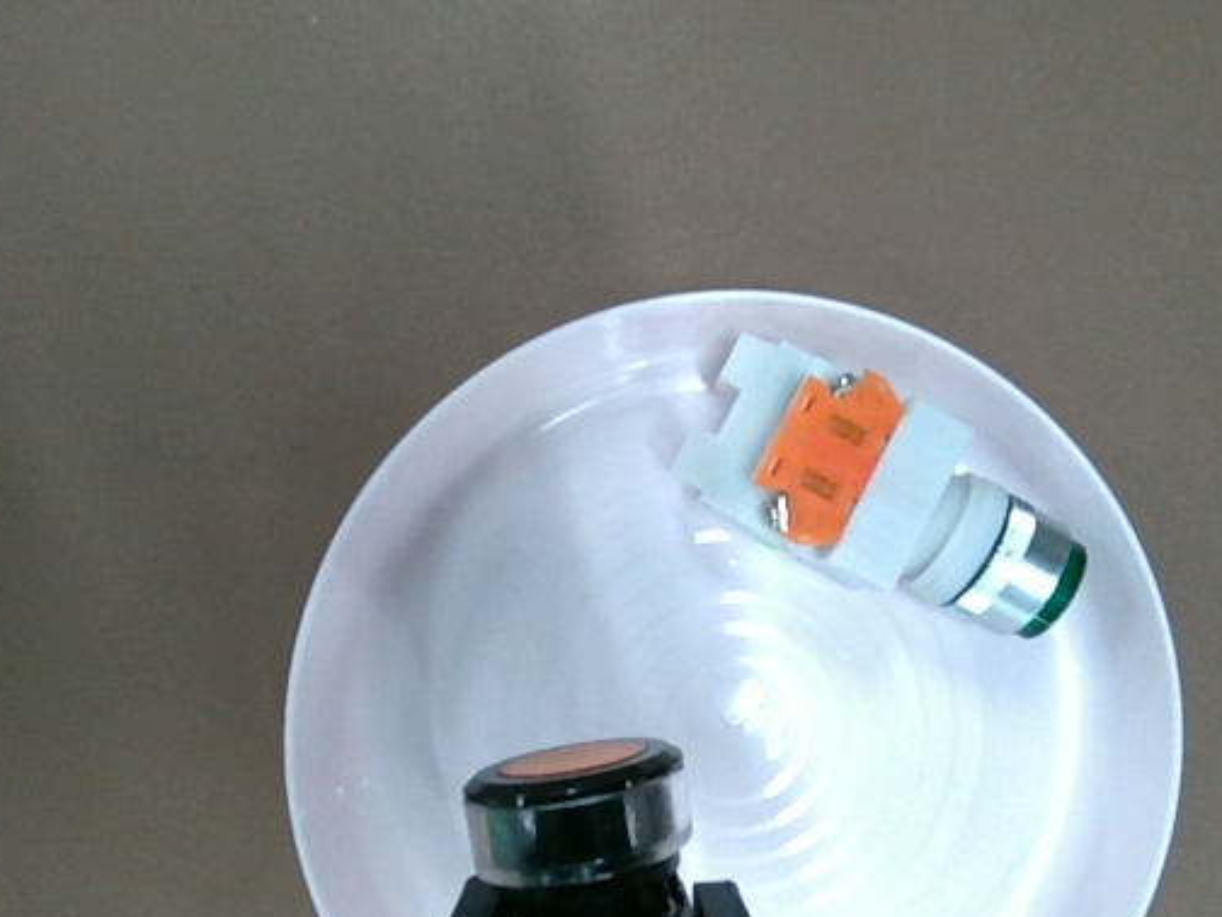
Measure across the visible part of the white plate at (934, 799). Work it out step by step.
Real size ≈ 18.0 cm
Opposite edges: (305, 611), (1180, 689)
Size in the image = √((1180 − 305)² + (689 − 611)²) = 878 px
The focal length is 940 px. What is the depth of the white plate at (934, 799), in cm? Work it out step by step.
Distance = focal length × real size / size in the image = 940 × 18.0 / 878 = 19.3 cm
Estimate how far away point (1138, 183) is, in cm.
21.1
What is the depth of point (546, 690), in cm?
20.5
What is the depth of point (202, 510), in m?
0.202
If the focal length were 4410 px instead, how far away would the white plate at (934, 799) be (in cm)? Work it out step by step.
Distance = focal length × real size / size in the image = 4410 × 18.0 / 878 = 90.4 cm
